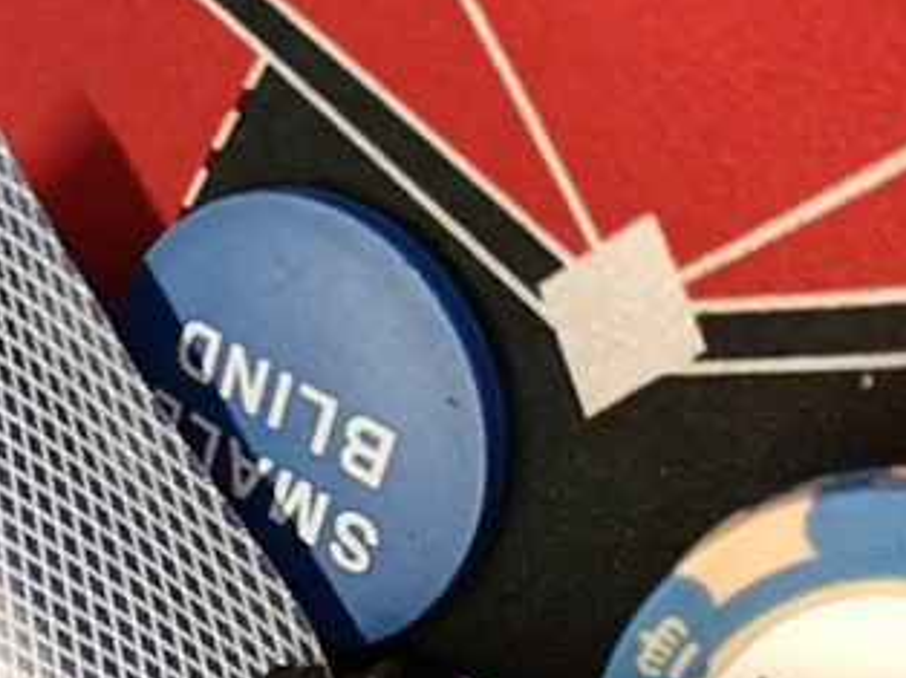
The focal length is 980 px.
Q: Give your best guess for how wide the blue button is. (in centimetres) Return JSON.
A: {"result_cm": 4.4}
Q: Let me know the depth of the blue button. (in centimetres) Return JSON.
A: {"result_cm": 9.4}
